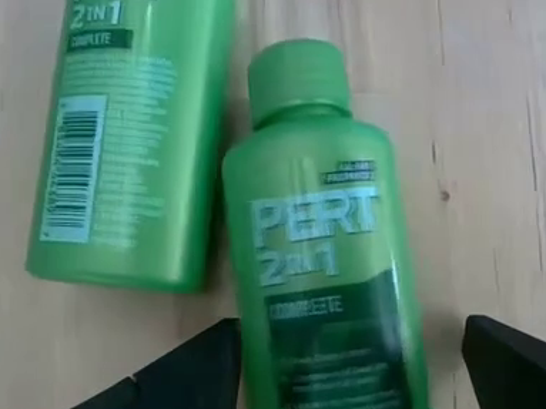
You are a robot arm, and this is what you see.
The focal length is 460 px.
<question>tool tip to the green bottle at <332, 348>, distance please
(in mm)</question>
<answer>25</answer>
